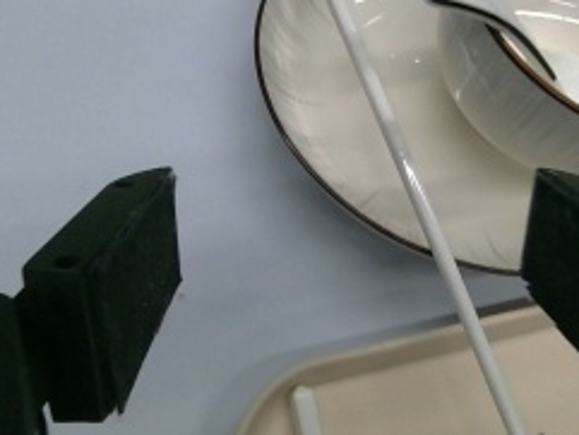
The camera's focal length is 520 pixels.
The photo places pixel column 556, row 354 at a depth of 184 millimetres.
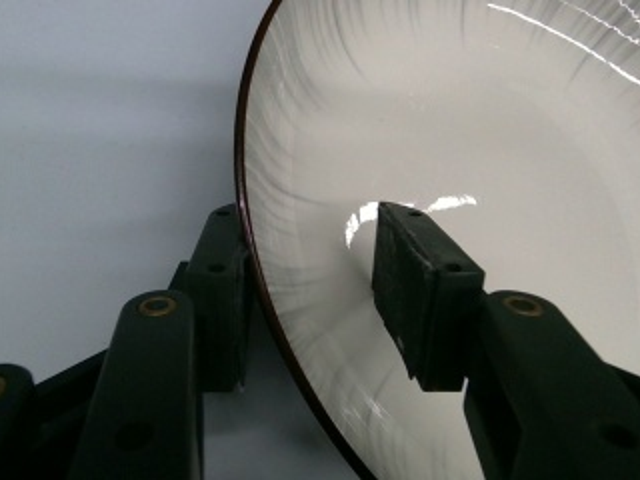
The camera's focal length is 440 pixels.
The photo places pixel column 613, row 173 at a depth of 166 millimetres.
